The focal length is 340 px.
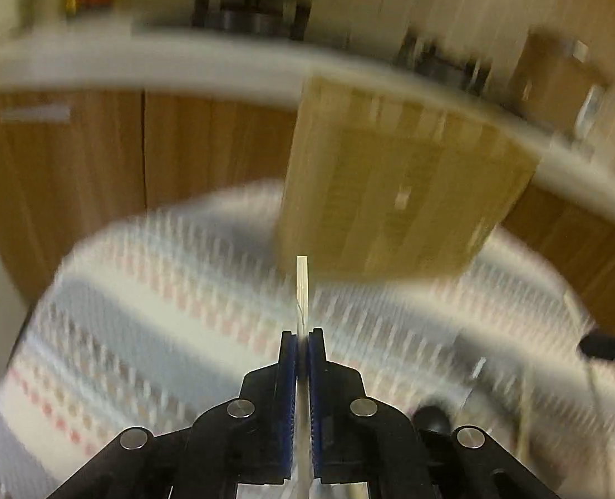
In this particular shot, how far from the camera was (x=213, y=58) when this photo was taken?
0.325 metres

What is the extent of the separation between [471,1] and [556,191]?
655 millimetres

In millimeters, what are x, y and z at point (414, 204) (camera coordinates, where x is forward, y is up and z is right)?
(221, 30, 72)

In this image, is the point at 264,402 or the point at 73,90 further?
the point at 73,90

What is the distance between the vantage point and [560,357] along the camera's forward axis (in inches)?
10.49

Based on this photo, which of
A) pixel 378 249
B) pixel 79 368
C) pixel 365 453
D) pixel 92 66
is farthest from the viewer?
pixel 92 66

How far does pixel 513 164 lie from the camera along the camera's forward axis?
207 mm

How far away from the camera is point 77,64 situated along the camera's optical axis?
0.299 meters

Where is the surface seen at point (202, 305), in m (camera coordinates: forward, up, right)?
(0.235, -0.040, -0.075)

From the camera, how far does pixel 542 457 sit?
18.9 cm

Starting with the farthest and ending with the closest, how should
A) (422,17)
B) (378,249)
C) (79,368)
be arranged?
(422,17) > (378,249) > (79,368)

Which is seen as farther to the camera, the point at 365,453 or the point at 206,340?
the point at 206,340

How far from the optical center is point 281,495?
6.15 inches

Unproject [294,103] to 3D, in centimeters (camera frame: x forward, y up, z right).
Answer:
(37.6, 17.1, -1.5)

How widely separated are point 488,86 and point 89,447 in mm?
899

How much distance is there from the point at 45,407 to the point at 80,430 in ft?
0.100

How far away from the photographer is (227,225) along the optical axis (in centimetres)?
29.6

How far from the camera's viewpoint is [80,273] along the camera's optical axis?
0.235 metres

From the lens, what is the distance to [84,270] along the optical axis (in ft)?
0.782

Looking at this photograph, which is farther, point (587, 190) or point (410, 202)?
point (587, 190)

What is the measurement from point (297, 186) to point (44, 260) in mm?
605

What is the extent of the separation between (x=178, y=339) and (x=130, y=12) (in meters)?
0.714

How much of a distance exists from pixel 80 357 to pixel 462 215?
28.9cm
